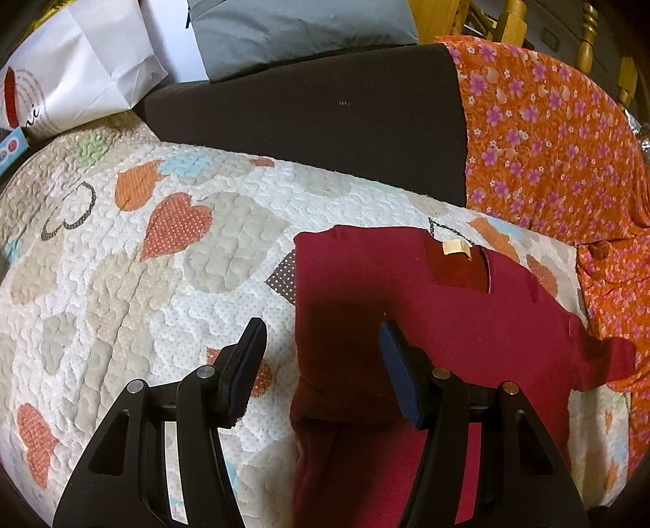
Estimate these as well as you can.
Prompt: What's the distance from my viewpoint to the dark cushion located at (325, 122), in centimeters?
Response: 33.7

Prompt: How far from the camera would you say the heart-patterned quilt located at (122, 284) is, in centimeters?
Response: 19.2

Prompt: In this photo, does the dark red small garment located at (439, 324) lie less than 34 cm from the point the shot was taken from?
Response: yes

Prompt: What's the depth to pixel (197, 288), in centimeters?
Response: 21.3

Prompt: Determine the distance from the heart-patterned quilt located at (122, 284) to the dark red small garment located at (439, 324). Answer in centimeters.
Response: 31.6

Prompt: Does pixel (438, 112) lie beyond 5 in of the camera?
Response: yes

